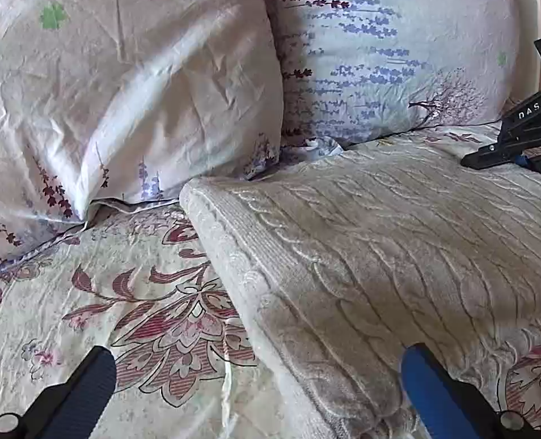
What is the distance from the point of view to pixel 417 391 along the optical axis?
91mm

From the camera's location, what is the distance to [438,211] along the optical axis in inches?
7.49

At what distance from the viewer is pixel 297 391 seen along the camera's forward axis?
117 millimetres

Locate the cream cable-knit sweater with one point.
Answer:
(375, 269)

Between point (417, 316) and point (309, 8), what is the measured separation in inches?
12.71

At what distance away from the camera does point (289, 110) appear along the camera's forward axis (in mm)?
374

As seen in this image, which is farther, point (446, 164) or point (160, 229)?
point (160, 229)

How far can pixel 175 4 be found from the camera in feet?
0.808

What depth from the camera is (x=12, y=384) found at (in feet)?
0.545

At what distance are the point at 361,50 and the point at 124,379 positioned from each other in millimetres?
367

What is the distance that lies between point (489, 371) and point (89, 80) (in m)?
0.336

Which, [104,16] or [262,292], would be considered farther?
[104,16]

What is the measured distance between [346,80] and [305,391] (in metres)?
0.327

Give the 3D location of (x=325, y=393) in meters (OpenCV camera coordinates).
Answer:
(0.020, 0.062, 0.113)

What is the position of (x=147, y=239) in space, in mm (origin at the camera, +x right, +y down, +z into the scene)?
(-106, 16, 287)

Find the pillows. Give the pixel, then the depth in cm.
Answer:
(63, 82), 22.8 cm

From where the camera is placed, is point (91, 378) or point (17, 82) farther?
point (17, 82)

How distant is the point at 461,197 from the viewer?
8.00 inches

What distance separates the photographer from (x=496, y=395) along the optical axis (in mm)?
136
